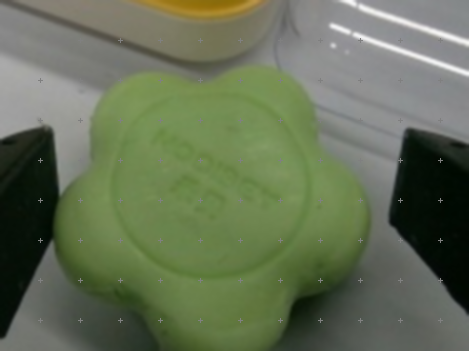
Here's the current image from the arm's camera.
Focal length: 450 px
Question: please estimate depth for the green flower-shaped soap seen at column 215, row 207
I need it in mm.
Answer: roughly 83 millimetres

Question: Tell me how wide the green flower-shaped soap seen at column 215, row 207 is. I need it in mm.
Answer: roughly 57 millimetres

